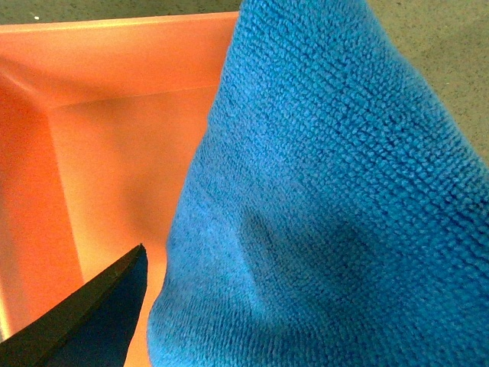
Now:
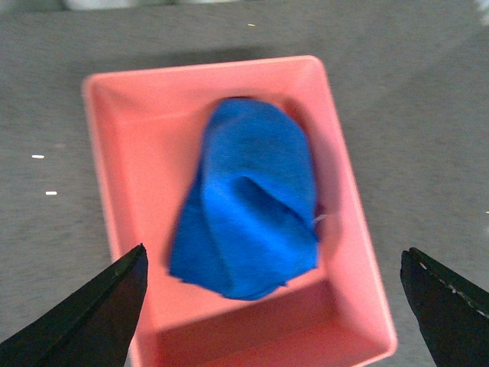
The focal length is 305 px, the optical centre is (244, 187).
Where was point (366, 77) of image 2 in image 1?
[410, 41]
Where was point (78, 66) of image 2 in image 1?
out of view
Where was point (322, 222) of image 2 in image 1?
hidden
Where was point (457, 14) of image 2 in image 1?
out of view
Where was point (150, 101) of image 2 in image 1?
[84, 70]
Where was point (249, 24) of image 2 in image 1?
out of view
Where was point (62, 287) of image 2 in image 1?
out of view
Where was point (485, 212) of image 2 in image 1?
out of view
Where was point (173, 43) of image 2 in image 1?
out of view
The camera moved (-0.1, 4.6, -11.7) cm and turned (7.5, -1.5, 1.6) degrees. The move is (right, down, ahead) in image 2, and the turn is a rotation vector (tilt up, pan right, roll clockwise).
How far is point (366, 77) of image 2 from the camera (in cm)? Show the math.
Same point in image 1: (410, 41)
Lens distortion: small
With the camera's turn undone = (410, 41) rotated by (-7.5, 1.5, -1.6) degrees = (408, 81)
Shift in x = 408 − 366 = 42 px
Pixels from centre = 408 − 244 = 164 px
Depth = (focal length × move right − pixels from centre × move ahead) ÷ shift = (305 × (-0.1) − 164 × (-11.7)) ÷ 42 = (-30.5 − (-1918.8)) ÷ 42 = 1888.3 ÷ 42 = 45.0 cm
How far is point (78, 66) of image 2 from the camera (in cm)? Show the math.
Same point in image 1: out of view, so can't triangulate
Depth ≈ 38.1 cm
